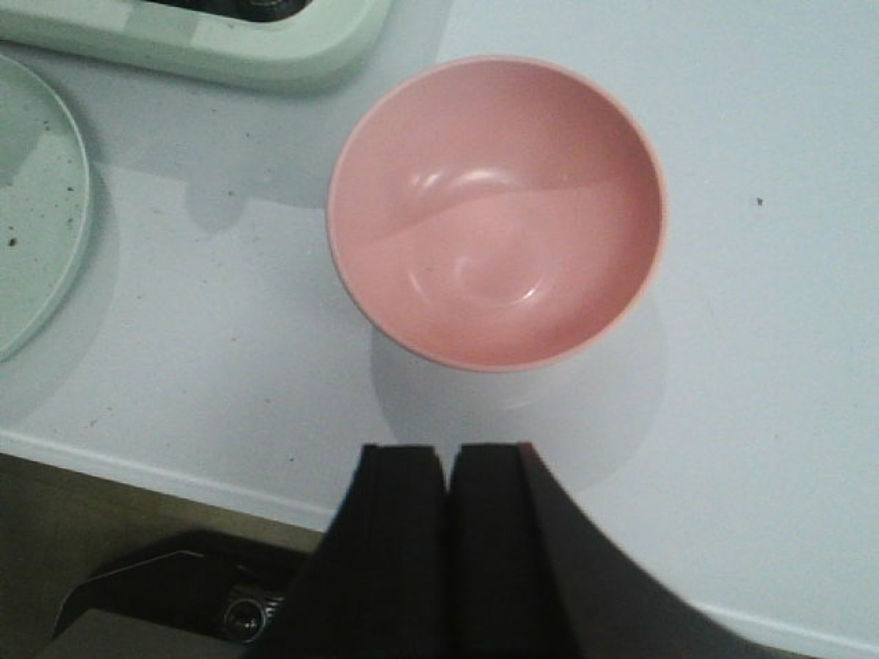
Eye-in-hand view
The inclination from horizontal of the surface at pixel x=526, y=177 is 16°.
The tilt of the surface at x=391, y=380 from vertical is 90°.
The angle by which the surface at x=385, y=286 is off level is 58°.
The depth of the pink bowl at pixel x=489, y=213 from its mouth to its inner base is 4.7 cm.
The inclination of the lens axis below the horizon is 76°.
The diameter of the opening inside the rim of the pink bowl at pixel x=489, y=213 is 12.8 cm.
